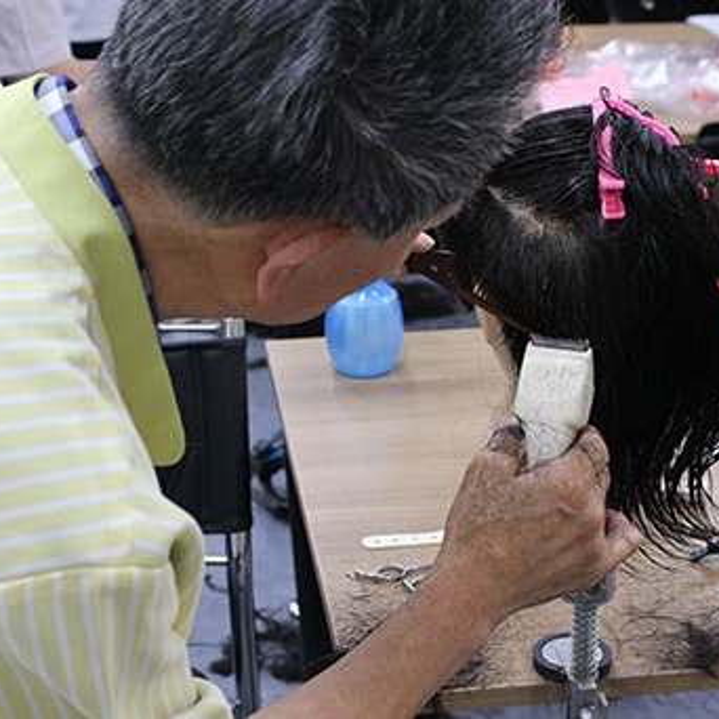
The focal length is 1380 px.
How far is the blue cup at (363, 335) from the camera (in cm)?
186.4
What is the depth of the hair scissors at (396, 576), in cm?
145.7
